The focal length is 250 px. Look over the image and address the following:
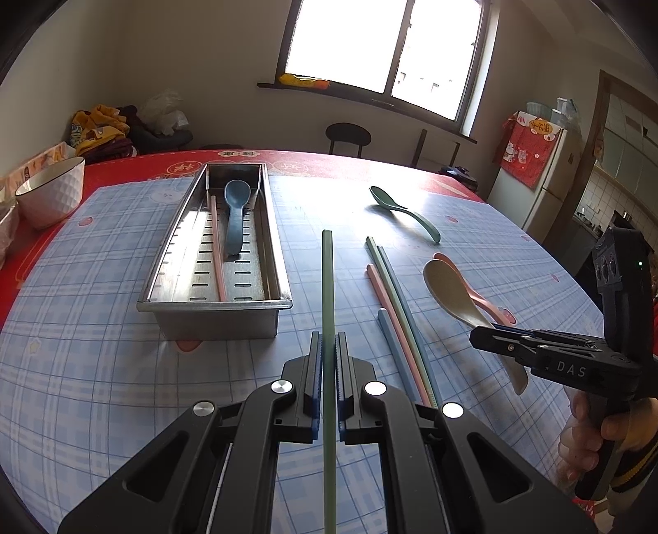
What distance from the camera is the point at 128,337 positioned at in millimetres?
138

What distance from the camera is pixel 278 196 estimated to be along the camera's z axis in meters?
0.36

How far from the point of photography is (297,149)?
1240 mm

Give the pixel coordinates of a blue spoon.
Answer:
(234, 213)

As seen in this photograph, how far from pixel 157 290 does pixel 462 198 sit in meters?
0.70

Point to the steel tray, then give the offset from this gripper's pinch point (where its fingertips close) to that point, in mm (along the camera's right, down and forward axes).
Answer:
(213, 316), offset (-68, -9, 10)

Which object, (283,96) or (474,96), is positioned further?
(474,96)

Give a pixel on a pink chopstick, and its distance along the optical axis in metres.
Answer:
(216, 251), 0.227 metres

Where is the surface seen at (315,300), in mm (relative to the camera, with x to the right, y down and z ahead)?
(-9, 23, 209)

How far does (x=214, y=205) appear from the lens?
0.957 ft

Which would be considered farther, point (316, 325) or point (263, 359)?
point (316, 325)

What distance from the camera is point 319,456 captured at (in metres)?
0.11

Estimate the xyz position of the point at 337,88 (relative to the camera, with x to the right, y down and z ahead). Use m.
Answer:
(0.053, -0.971, 1.075)

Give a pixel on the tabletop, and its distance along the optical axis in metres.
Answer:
(123,369), 0.119 metres

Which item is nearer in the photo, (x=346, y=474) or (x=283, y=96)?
(x=346, y=474)

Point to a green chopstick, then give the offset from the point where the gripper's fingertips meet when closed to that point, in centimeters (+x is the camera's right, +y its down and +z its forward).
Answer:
[328, 287], offset (0.1, -2.8, -0.2)

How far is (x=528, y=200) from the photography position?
4.391ft

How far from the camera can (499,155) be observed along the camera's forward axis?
1.53m

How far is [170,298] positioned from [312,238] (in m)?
0.17

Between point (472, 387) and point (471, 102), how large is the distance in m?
2.08

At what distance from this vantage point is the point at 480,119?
1.38 m

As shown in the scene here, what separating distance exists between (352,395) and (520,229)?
0.71 meters
